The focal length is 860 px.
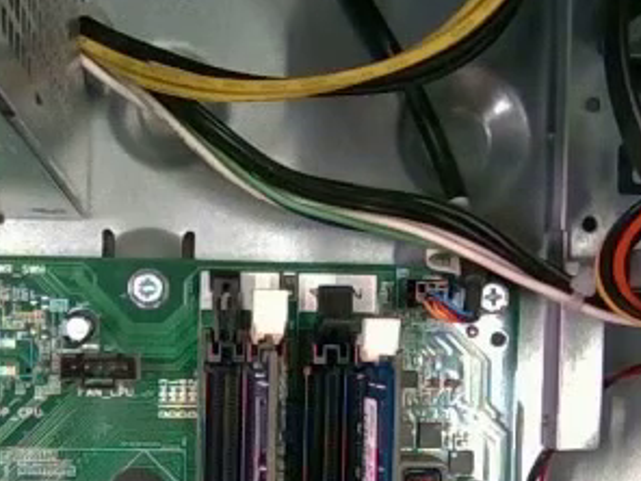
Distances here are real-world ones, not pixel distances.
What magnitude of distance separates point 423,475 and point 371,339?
0.03 meters

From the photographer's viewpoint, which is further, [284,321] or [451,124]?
[451,124]

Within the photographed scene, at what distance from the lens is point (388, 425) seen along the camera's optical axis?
0.16m

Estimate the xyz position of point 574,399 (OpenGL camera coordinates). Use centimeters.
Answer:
(5.6, -3.6, -19.5)

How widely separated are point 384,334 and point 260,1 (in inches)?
3.20

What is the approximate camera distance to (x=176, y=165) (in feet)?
0.62

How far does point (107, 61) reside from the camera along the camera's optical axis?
0.16m

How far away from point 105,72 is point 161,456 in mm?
77

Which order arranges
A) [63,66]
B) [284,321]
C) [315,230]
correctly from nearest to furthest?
[63,66] → [284,321] → [315,230]

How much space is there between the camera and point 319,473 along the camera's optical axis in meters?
0.17

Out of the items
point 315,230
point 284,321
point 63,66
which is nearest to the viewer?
point 63,66

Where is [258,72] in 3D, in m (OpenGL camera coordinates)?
(-0.014, 0.036, -0.195)

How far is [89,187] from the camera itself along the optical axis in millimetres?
183

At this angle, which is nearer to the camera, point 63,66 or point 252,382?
point 63,66

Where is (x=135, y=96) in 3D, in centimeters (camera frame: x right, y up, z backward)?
(-3.6, 2.8, -16.8)

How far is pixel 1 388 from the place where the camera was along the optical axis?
168 millimetres

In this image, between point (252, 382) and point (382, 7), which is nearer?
point (252, 382)

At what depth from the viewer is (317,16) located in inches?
7.81

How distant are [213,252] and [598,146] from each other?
0.288 feet

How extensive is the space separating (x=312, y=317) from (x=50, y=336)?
0.178 ft

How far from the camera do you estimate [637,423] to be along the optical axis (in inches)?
8.18

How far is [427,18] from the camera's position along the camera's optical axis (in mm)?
203

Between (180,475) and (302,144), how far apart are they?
76mm
